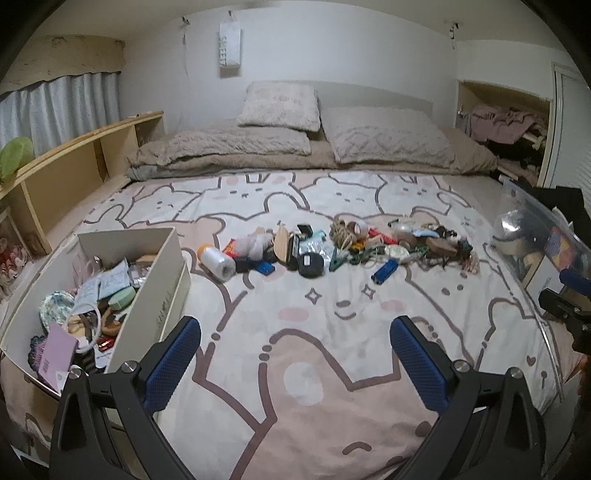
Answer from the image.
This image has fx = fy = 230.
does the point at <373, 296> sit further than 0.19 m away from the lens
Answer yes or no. yes
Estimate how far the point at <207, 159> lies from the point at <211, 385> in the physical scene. approximately 0.838 m
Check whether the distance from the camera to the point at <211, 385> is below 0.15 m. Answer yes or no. no
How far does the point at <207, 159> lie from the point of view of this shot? approximately 0.822 m
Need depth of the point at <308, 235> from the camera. approximately 0.480 m
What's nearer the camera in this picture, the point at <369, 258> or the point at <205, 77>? the point at <369, 258>
